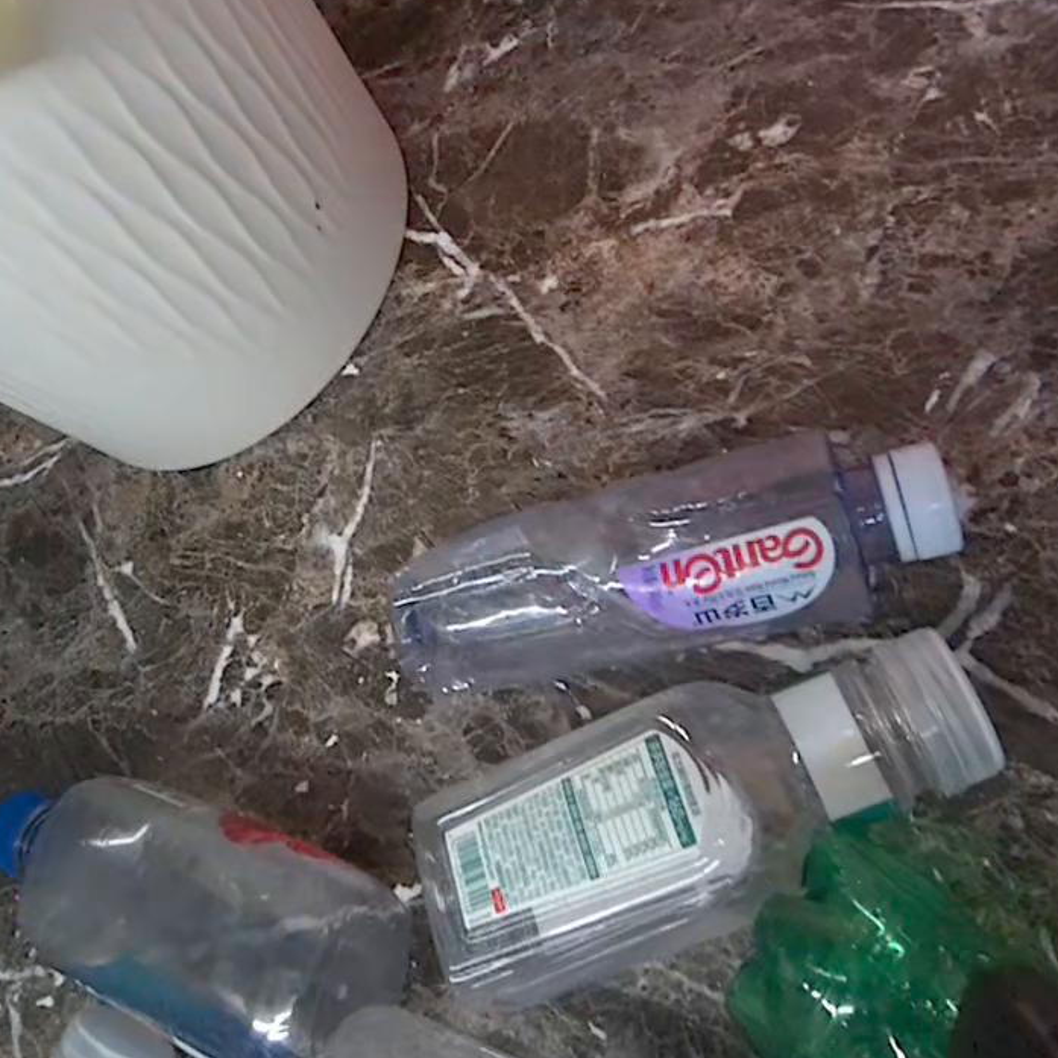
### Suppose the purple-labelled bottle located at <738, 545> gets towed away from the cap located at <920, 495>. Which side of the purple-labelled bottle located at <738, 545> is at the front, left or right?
Left.

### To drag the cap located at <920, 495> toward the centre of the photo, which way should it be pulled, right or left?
Left.

